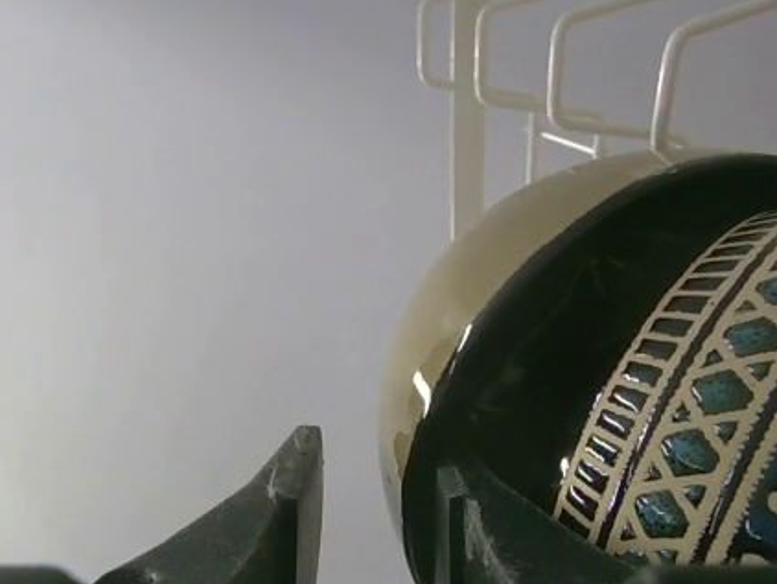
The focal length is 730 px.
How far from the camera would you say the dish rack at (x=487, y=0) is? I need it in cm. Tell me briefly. I'd estimate 25.3 centimetres.
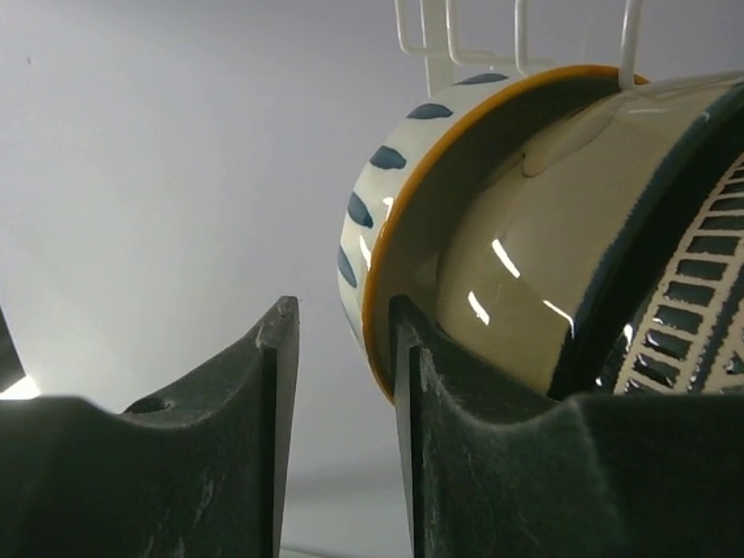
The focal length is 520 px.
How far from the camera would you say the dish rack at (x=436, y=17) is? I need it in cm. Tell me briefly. I'd estimate 23.0 centimetres.
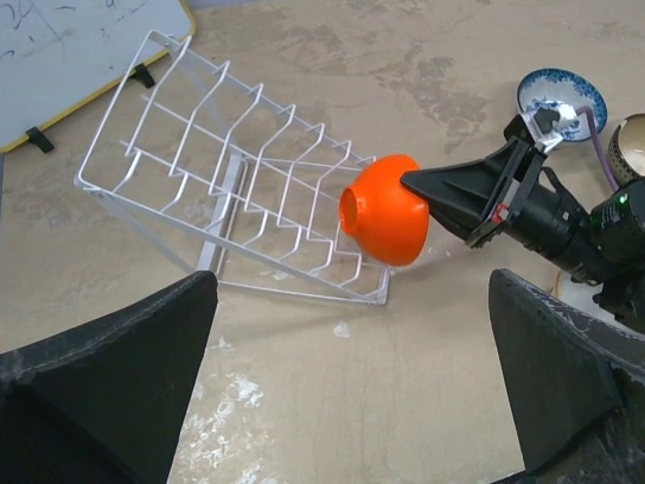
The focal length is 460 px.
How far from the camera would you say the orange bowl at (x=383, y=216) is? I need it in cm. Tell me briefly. I'd estimate 40.5 centimetres.
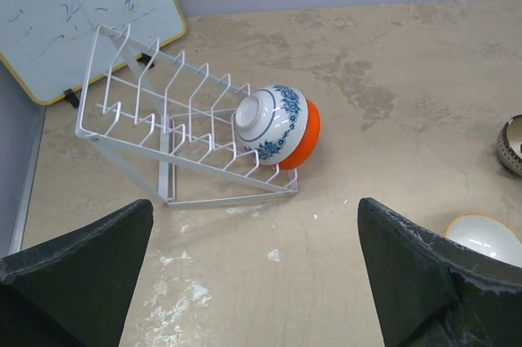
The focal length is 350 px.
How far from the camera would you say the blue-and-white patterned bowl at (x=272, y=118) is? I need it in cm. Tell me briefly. I'd estimate 44.5 centimetres.
